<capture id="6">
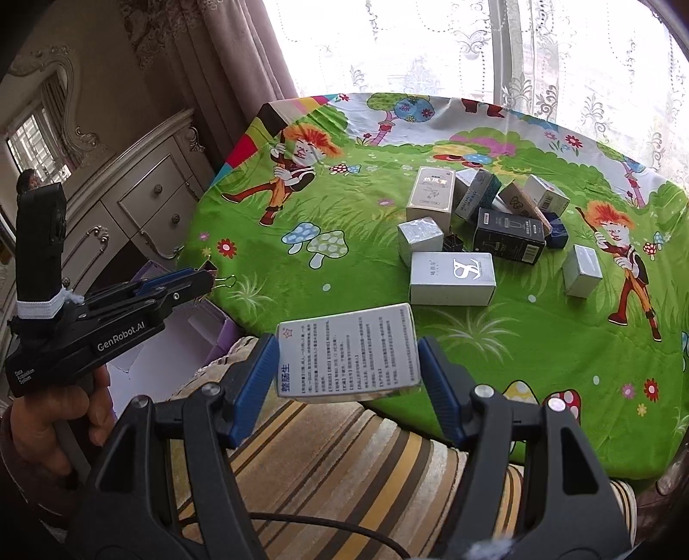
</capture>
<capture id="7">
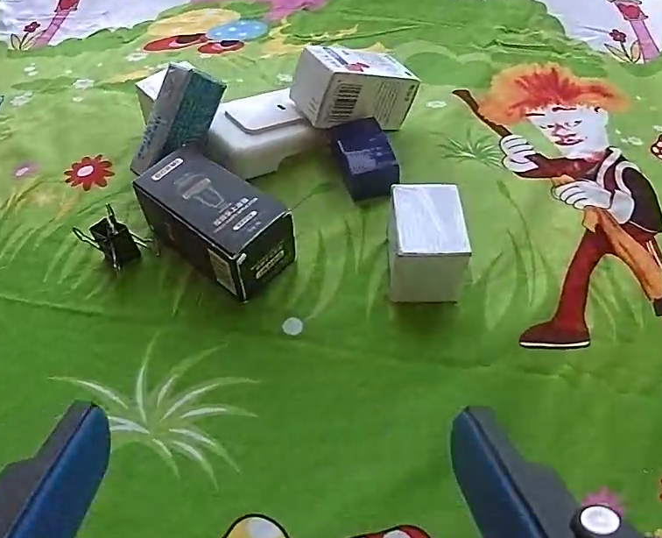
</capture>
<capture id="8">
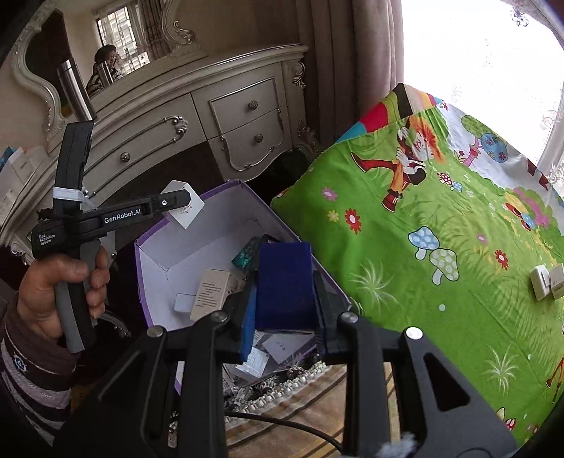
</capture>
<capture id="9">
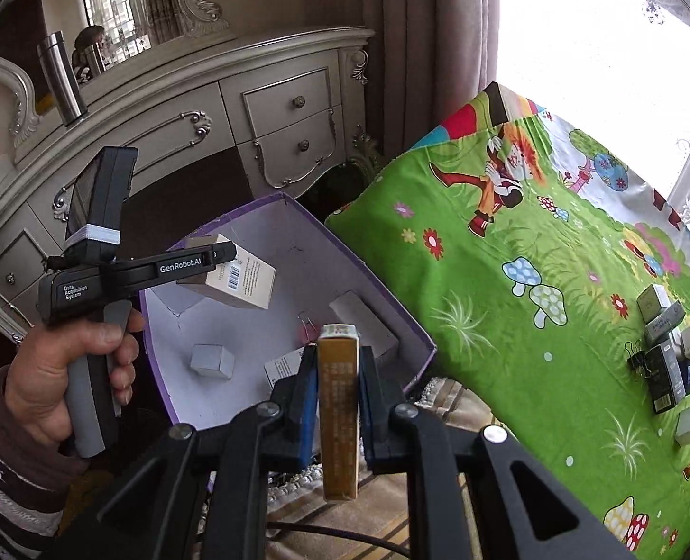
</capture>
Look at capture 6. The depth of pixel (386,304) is 272 millimeters.
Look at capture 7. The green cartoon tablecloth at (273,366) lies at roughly 251 millimeters from the camera.
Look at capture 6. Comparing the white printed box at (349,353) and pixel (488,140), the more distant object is pixel (488,140).
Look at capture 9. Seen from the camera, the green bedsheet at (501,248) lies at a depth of 320 millimeters.
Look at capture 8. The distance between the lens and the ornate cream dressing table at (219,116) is 509 millimeters.
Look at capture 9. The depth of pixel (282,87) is 486 millimeters.
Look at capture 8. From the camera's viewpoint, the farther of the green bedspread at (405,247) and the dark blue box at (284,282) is the green bedspread.
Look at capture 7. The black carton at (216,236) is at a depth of 249 millimeters.
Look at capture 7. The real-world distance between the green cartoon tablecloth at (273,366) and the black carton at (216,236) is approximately 67 millimeters.
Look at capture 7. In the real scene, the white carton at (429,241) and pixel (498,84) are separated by 213 millimeters, point to point.
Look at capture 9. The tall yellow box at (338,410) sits 98 millimeters from the camera.
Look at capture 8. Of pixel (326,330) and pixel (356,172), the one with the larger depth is pixel (356,172).
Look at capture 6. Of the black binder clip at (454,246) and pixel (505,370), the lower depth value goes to pixel (505,370).
